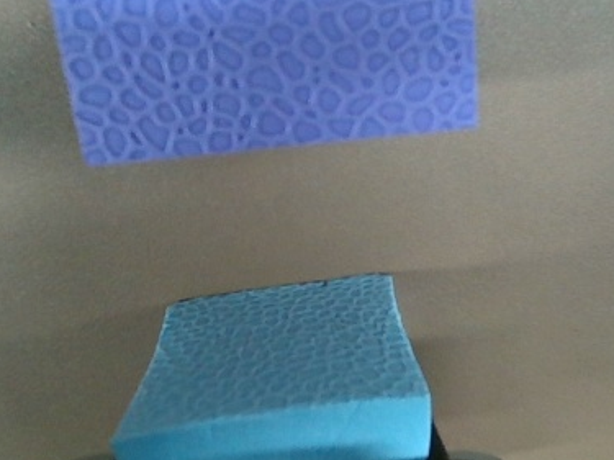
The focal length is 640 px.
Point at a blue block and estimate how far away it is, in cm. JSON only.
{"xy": [270, 446], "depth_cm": 11.7}
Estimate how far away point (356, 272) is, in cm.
16.2
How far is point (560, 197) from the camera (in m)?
0.158
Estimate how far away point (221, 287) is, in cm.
16.2
